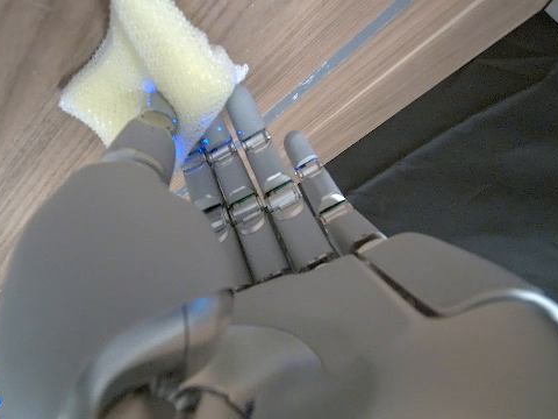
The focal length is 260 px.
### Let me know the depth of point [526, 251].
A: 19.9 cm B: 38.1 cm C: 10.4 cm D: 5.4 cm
B

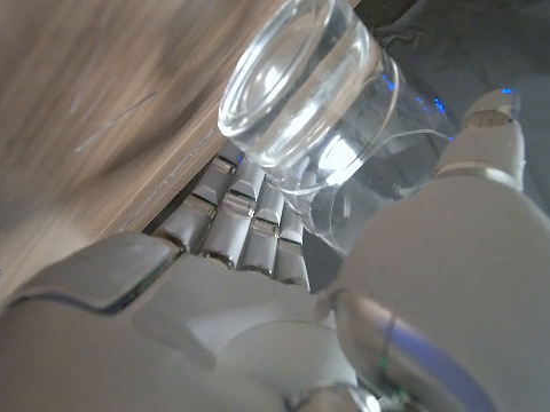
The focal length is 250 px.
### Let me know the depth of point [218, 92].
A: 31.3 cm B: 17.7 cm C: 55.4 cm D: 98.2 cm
B

